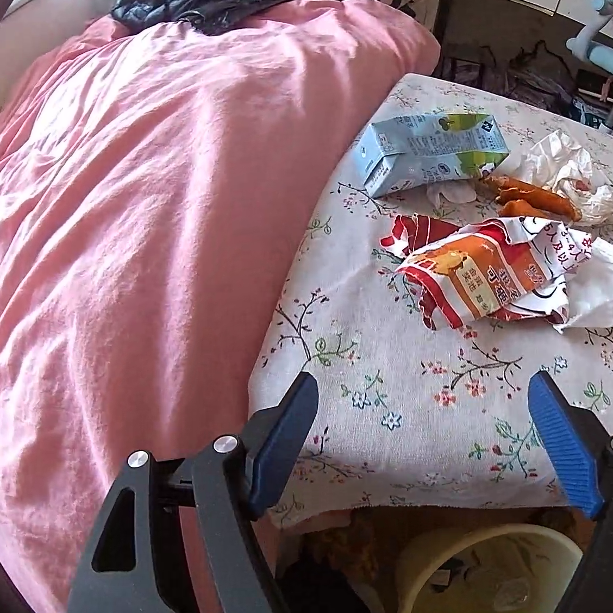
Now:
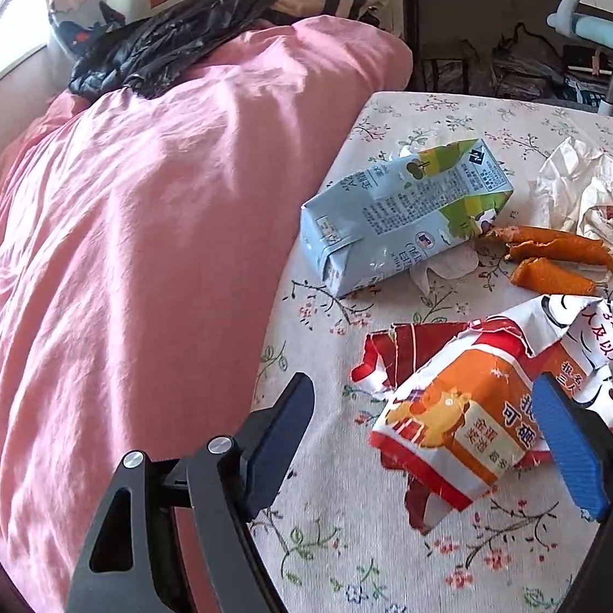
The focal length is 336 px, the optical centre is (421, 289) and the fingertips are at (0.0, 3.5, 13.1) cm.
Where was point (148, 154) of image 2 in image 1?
[228, 70]
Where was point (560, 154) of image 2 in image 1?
[548, 141]
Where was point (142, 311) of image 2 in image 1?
[227, 168]
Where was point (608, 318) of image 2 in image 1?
[565, 235]
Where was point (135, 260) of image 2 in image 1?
[226, 133]
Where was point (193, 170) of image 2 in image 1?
[269, 91]
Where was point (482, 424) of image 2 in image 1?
[474, 272]
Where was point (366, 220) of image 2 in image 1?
[408, 144]
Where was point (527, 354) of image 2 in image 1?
[506, 241]
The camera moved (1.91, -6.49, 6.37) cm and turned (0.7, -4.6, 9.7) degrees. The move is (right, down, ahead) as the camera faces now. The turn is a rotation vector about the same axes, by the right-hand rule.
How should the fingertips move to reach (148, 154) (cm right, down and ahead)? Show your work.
Match in image 1: (228, 70)
Lens distortion: too large to triangulate
Depth by eye ≈ 18.0 cm
Right of the camera ≈ -21.3 cm
Down from the camera ≈ -10.6 cm
Offset = (right, down, depth) − fingertips = (-21.3, -10.6, 18.0) − (0.0, 3.5, 13.1) = (-21.3, -14.1, 4.9) cm
Between the fingers? no
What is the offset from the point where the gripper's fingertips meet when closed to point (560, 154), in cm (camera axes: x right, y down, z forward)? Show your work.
Match in image 1: (548, 141)
Lens distortion: too large to triangulate
Depth by eye ≈ 22.6 cm
Right of the camera ≈ 10.7 cm
Down from the camera ≈ -10.3 cm
Offset = (right, down, depth) − fingertips = (10.7, -10.3, 22.6) − (0.0, 3.5, 13.1) = (10.7, -13.8, 9.5) cm
Between the fingers? no
